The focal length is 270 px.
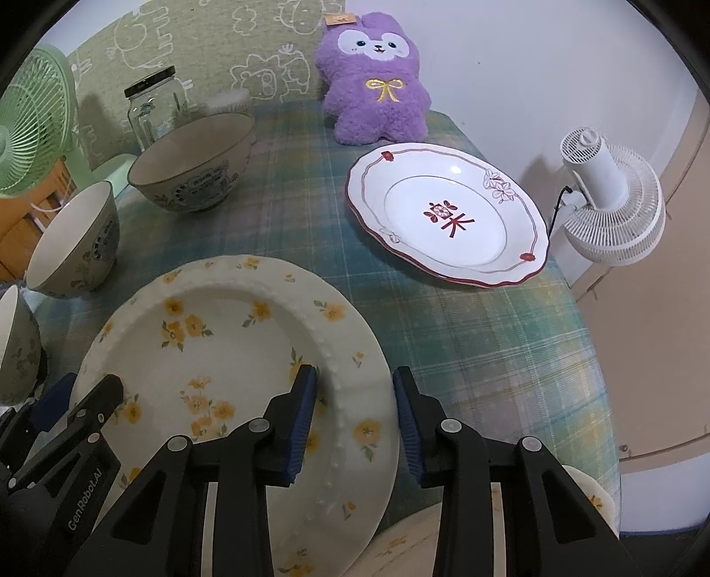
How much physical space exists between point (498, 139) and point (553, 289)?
0.42 m

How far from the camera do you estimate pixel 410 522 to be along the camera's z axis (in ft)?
0.29

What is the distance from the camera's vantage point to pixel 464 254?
7.88 inches

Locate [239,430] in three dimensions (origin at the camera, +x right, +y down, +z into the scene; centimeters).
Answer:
(-3.5, 3.9, 7.3)

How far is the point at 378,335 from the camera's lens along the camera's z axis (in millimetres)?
171

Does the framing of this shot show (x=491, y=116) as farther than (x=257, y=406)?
Yes

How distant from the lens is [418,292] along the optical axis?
0.617ft

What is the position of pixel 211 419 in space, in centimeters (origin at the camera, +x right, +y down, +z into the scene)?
(-7.8, 6.3, 12.7)

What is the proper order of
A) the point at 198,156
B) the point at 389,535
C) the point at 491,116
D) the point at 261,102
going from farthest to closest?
1. the point at 491,116
2. the point at 261,102
3. the point at 198,156
4. the point at 389,535

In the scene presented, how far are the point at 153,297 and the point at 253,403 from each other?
9.5 cm

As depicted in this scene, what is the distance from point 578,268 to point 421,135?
110.1 centimetres

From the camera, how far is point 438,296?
187 millimetres

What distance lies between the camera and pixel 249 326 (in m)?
0.15

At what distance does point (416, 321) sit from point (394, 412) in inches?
3.29

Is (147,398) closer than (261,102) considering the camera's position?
Yes

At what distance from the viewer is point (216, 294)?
0.482 feet

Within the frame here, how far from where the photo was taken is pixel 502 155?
46.6cm

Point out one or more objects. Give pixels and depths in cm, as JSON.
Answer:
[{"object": "red-rimmed plate", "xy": [447, 222], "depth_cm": 21.7}, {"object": "yellow-flower plate", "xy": [230, 355], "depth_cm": 14.7}]
